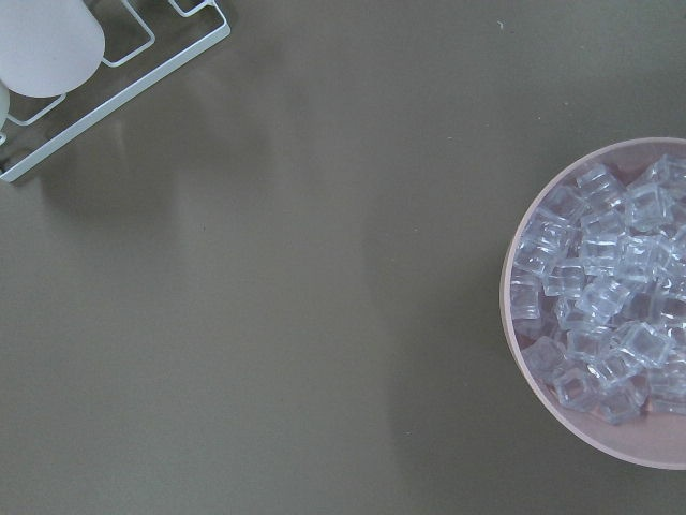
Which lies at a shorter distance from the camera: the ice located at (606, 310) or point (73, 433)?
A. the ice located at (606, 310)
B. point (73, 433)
A
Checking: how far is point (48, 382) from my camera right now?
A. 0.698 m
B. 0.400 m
B
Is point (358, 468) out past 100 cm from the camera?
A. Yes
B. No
B
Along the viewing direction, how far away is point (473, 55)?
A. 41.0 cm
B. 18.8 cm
A
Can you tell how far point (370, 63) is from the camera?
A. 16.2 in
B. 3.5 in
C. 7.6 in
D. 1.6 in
A
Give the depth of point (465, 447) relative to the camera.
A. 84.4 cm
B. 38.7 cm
B
